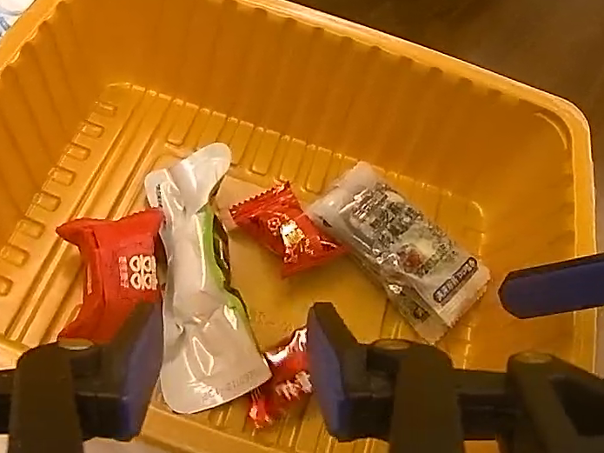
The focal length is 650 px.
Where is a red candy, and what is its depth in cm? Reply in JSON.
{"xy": [290, 383], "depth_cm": 24.0}
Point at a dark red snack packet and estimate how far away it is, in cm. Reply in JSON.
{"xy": [271, 214], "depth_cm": 28.8}
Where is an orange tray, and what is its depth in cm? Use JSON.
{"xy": [131, 64], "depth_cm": 34.0}
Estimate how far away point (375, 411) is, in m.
0.093
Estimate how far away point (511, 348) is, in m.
0.252
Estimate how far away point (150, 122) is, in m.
0.333
